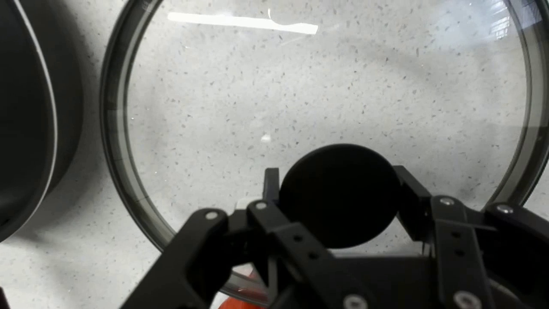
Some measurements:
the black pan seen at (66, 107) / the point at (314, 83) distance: 17.0cm
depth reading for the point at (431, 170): 26.2cm
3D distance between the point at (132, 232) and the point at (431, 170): 27.6cm
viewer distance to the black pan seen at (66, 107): 20.3cm
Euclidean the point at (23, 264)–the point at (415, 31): 42.0cm
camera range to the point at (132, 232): 29.8cm
